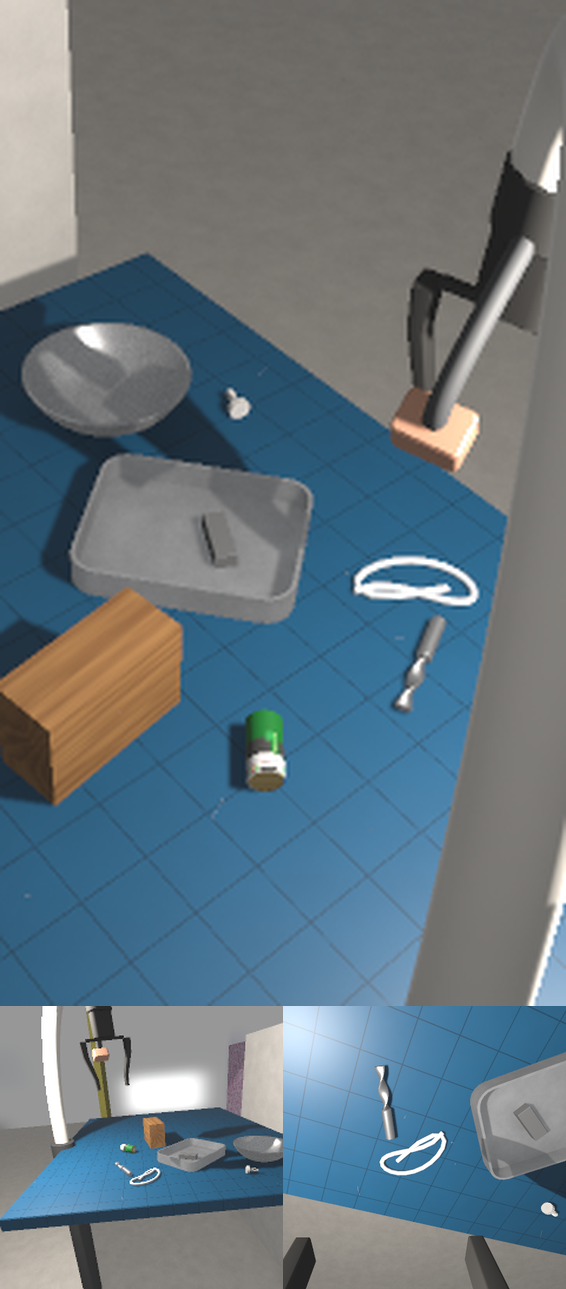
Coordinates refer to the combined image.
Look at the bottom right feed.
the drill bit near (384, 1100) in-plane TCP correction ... 0.014 meters to the left; 0.008 meters up
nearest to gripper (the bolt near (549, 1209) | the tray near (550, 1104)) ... The tray
